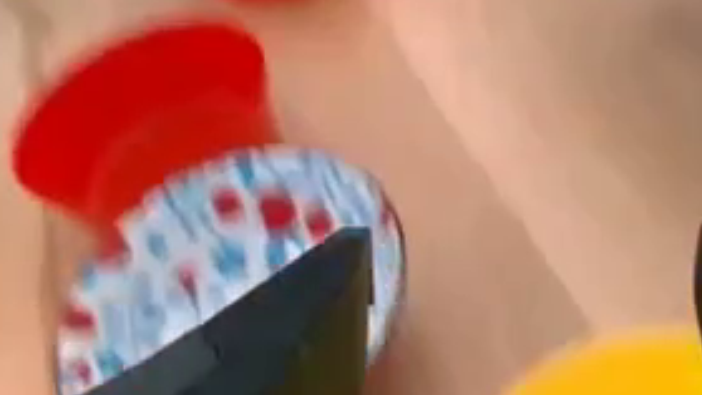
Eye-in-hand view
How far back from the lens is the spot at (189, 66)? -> Approximately 41.8 cm.
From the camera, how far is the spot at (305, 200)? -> Approximately 31.4 cm.
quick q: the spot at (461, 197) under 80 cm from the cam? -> Yes.
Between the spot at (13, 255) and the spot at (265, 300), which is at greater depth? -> The spot at (13, 255).
